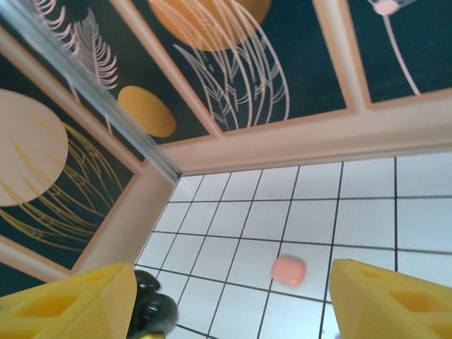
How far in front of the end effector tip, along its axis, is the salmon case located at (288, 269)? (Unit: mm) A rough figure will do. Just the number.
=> 297
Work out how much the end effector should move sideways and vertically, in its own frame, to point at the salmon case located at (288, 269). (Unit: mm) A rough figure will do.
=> 108 to the right, then 301 down
